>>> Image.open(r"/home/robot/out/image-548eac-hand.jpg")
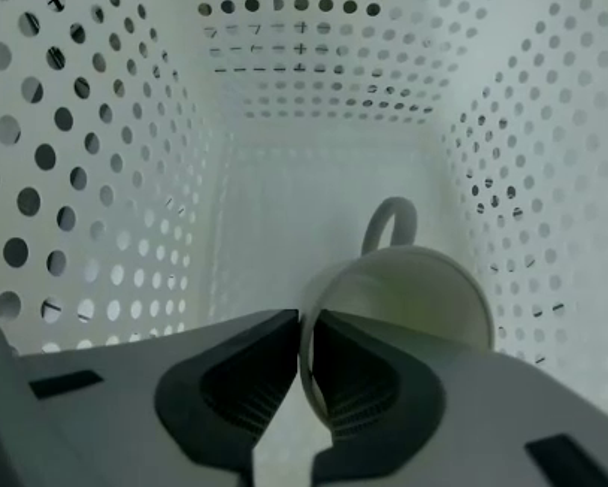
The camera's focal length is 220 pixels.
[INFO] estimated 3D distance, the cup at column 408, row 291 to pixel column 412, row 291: 0.3 centimeters
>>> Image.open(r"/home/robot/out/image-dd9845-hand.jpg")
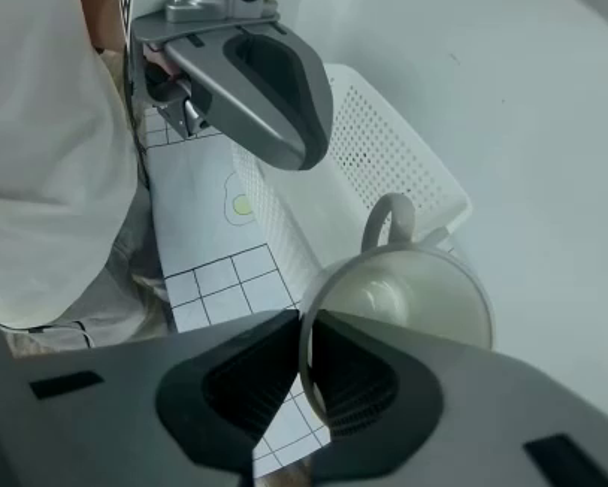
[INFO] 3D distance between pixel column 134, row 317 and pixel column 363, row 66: 104.0 centimeters
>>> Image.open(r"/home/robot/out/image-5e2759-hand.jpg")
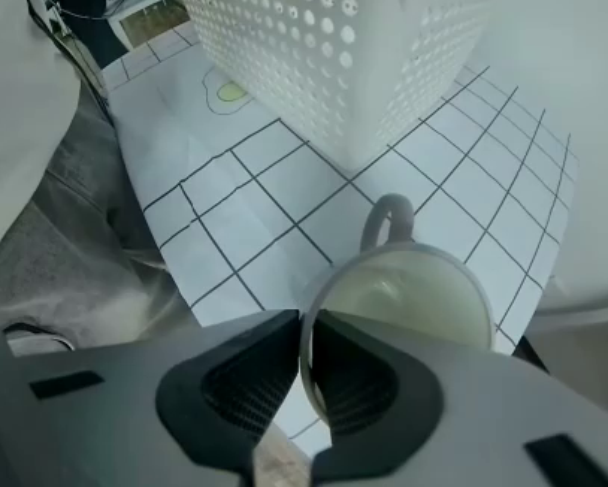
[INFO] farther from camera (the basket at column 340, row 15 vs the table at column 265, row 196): the table
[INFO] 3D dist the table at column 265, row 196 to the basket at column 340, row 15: 16.2 centimeters
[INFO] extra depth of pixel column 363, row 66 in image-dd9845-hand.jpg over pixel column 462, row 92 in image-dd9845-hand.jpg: 27.4 centimeters
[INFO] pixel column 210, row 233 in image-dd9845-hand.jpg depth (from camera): 39.8 centimeters
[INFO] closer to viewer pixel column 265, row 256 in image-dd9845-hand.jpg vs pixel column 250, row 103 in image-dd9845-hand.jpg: pixel column 250, row 103 in image-dd9845-hand.jpg
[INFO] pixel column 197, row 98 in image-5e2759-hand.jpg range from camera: 25.4 centimeters
